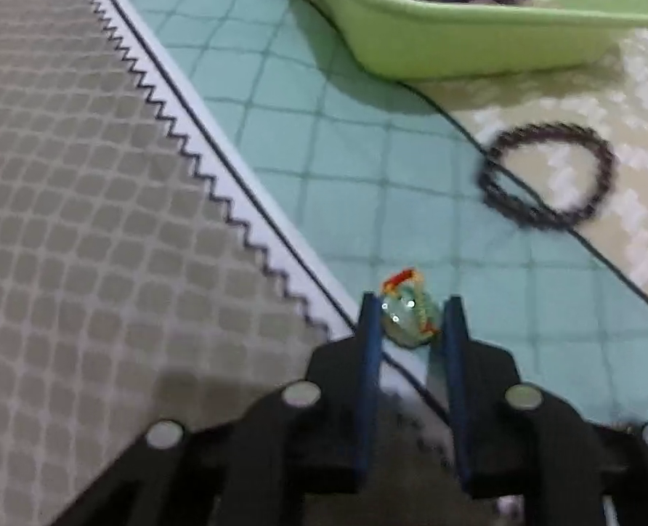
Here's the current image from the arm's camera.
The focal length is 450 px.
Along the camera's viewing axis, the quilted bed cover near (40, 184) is 13.2 centimeters out.
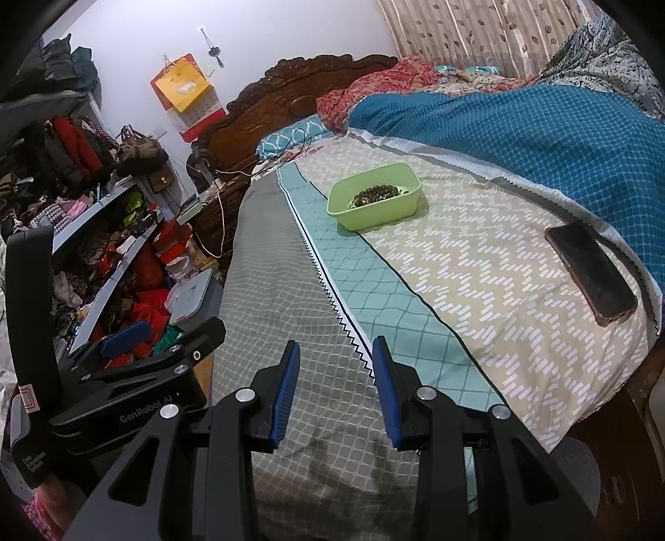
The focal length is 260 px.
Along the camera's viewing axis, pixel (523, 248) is 26.1 centimeters out.
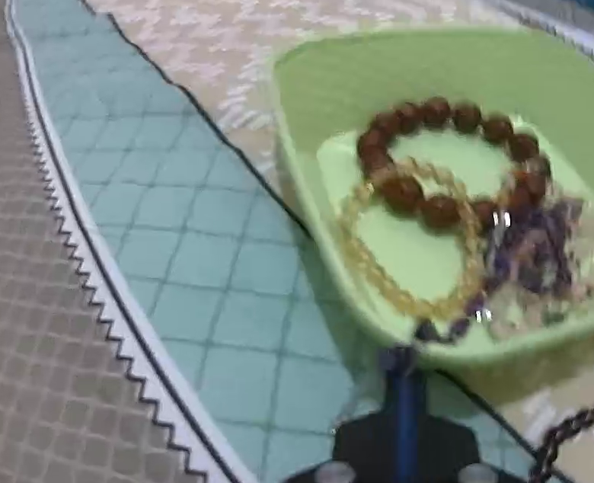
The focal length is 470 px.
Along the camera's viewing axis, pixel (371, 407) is 14.7 centimeters out.
